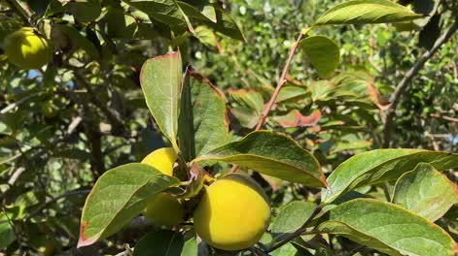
### How far off is the green leaf at x=270, y=157 from whoever took this picture?
The green leaf at x=270, y=157 lies at roughly 0.611 meters from the camera.

### In this picture, how far from the camera is the unripe green persimmon at x=163, y=201?
The unripe green persimmon at x=163, y=201 is at a depth of 0.678 meters.

### Sanity check: how long is the unripe green persimmon at x=163, y=201 really?
The longest measurement of the unripe green persimmon at x=163, y=201 is around 0.066 meters.

